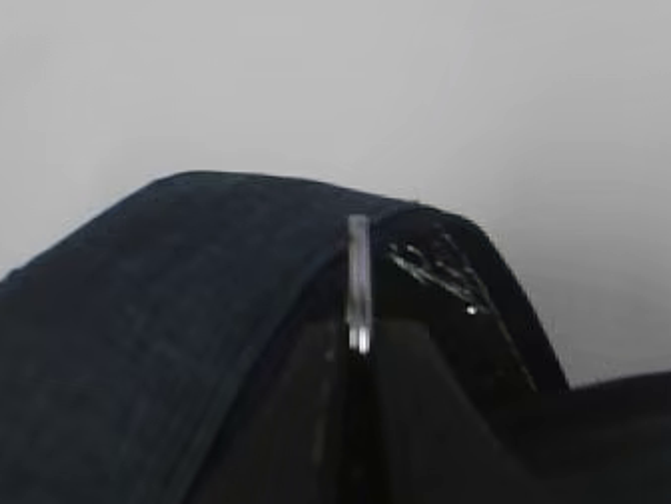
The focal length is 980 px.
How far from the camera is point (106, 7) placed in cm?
50.6

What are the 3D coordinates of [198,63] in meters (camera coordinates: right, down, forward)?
(-0.064, -0.088, 0.456)

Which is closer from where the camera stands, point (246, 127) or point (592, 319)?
point (592, 319)

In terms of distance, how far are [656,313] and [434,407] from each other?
8.83 inches

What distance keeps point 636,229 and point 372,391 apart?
9.18 inches

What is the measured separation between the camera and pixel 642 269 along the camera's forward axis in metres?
0.310

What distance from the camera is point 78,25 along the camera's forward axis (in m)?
0.509

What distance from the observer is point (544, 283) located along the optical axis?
0.324 metres

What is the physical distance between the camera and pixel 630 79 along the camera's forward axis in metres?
0.346

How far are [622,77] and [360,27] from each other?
12.2 cm

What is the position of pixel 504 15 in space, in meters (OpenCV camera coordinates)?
(0.068, -0.095, 0.387)

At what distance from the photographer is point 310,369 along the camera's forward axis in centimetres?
10.3

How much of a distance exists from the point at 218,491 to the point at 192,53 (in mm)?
398

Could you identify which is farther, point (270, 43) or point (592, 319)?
point (270, 43)

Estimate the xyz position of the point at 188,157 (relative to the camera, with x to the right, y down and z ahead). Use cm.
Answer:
(-6.4, -4.2, 43.1)

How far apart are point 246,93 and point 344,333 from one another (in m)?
0.332

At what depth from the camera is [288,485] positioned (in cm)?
8.3

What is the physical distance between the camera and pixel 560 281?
0.321m

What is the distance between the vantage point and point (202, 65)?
454mm

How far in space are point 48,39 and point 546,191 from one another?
299mm
